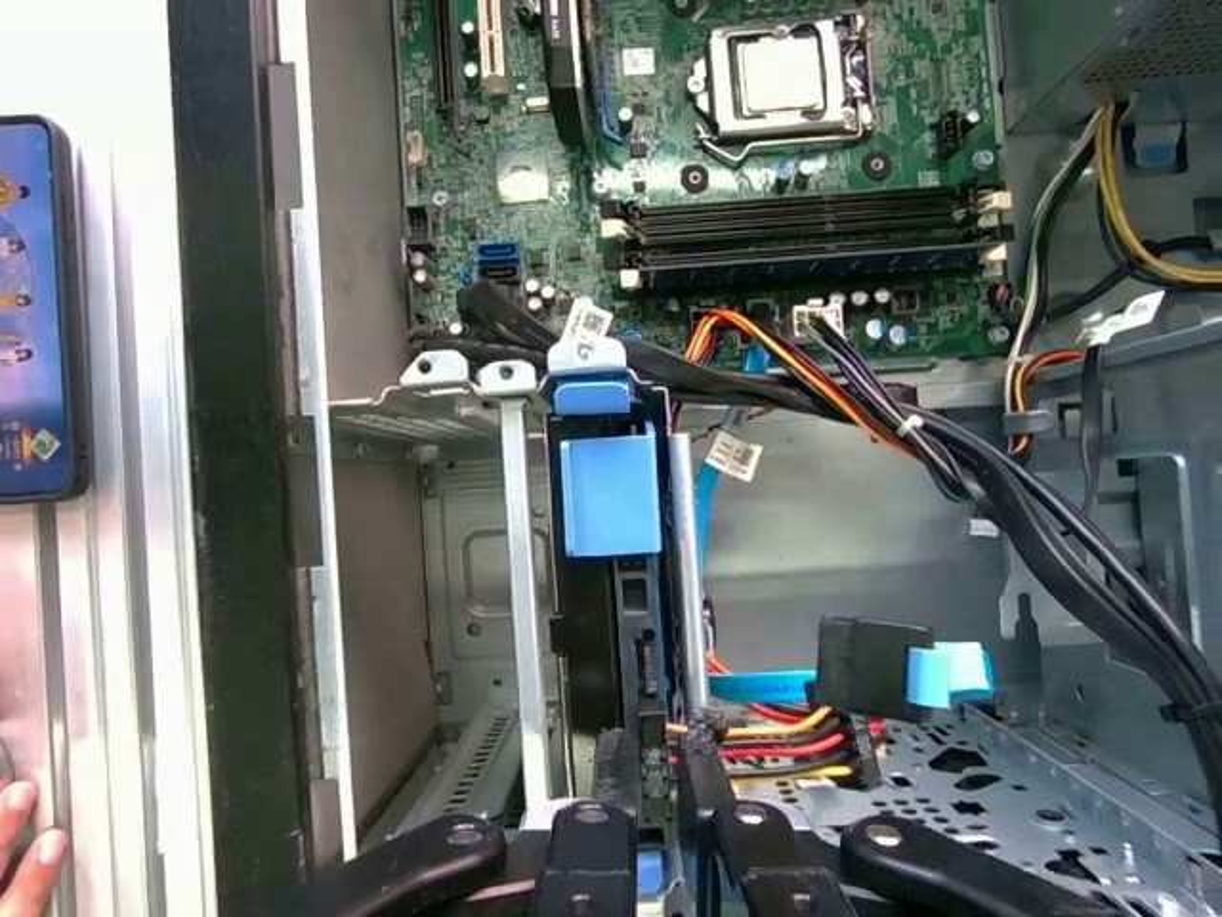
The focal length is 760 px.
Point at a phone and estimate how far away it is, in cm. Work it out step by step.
Position in the image: (35, 306)
Endpoints: (43, 121), (43, 499)
Size in the image = 499 - 121 = 378 px
True size ≈ 16.2 cm
Depth = focal length * true size / size in the image = 760 * 16.2 / 378 = 32.6 cm
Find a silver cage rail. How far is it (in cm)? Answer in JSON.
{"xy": [518, 572], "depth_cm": 16.9}
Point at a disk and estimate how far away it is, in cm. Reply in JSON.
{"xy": [611, 572], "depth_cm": 17.0}
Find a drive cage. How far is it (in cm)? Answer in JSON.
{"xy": [449, 572], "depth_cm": 32.1}
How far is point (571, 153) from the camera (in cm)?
31.0
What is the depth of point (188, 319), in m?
0.153
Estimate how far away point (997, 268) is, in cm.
30.6
